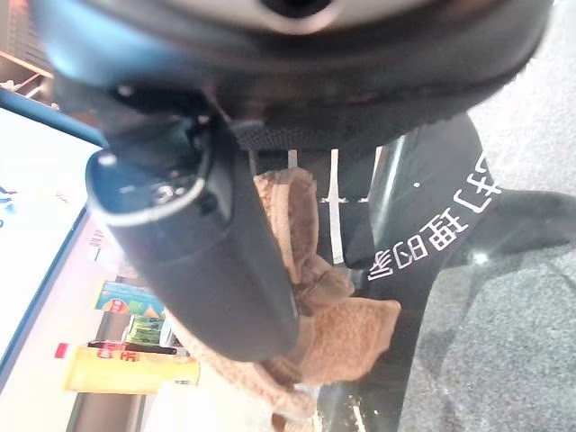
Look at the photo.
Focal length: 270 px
[request] Can you tell how far the spot at pixel 274,308 is from the camera? Roughly is fine.
[reply] 10 cm
[request] Which one is closer to the lens, the spot at pixel 246,174 or the spot at pixel 470,67, in this image?
[reply] the spot at pixel 470,67
[request] Compare the depth of the spot at pixel 358,264 and the spot at pixel 207,344. Which is farther?
[reply] the spot at pixel 358,264
